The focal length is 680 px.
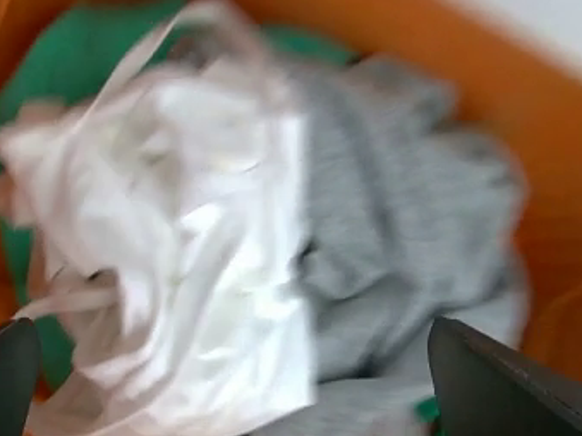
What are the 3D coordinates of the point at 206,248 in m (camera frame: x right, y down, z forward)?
(-0.033, 0.012, 0.261)

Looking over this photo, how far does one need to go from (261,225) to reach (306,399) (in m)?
0.089

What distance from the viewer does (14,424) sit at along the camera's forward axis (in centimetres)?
12.9

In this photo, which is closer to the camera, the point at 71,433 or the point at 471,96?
the point at 71,433

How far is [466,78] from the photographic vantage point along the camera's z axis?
1.125ft

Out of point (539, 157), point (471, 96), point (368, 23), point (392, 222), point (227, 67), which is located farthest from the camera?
point (539, 157)

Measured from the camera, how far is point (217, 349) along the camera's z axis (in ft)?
0.896

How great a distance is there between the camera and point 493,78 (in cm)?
33.7

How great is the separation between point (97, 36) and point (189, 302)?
146 mm

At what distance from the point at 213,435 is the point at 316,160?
5.11 inches

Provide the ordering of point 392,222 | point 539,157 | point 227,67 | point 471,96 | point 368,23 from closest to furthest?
point 227,67 → point 392,222 → point 368,23 → point 471,96 → point 539,157

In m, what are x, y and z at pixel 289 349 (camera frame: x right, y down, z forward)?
(-0.001, 0.059, 0.299)

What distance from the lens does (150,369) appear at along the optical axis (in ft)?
0.857

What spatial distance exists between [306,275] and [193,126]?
0.307ft

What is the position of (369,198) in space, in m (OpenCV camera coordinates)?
(0.033, -0.008, 0.292)

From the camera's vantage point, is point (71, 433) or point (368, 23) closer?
point (71, 433)

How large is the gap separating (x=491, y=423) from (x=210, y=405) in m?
0.181

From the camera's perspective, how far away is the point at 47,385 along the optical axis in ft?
1.111

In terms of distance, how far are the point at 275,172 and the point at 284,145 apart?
0.037ft

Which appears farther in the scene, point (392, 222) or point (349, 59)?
point (349, 59)

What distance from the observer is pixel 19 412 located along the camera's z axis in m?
0.133

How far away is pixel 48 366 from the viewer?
13.15 inches

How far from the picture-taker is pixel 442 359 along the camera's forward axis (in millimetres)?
144
